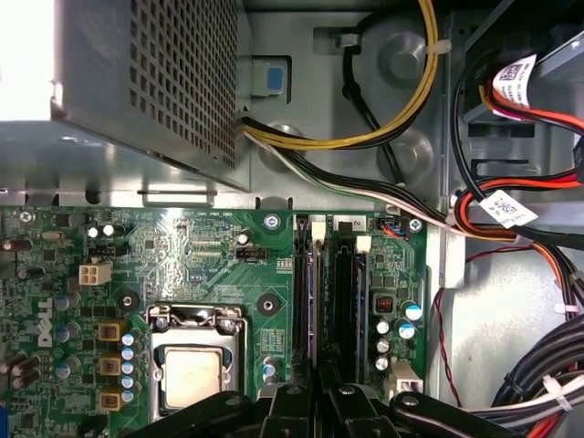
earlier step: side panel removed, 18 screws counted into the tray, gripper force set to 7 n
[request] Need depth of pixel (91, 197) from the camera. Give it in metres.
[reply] 0.197 meters
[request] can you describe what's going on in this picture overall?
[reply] it's a view down into an open computer case, with a circuit board full of components and bundles of coloured cables running around it. a dark gripper reaches in from the bottom edge, near the memory slots.
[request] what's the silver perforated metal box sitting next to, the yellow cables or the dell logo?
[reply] the yellow cables
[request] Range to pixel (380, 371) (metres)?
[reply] 0.175 meters
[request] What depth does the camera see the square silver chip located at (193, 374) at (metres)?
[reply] 0.184 meters
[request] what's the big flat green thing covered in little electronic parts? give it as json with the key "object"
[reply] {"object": "motherboard"}
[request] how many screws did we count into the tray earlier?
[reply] 18 screws
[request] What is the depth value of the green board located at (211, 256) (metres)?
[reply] 0.189 meters
